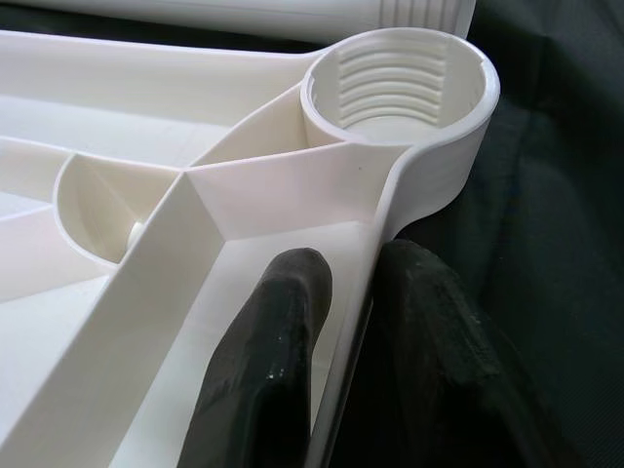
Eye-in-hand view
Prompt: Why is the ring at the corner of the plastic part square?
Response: It isn't square; it's round.

Prompt: Which one is closer to the lens, the open threaded round socket located at 395,79 or the point at 353,303, in this image?
Response: the point at 353,303

Prompt: What's the camera's distance to the point at 438,235?
Response: 0.123 meters

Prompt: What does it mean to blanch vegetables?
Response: Boil them briefly, then cool them quickly.

Prompt: What's the depth to the point at 409,34?
Response: 0.133 meters

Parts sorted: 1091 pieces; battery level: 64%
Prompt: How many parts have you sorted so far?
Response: 1091 pieces

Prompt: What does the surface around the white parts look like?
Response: Dark, fabric-like material

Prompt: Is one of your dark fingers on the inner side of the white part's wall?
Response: Yes, it is.

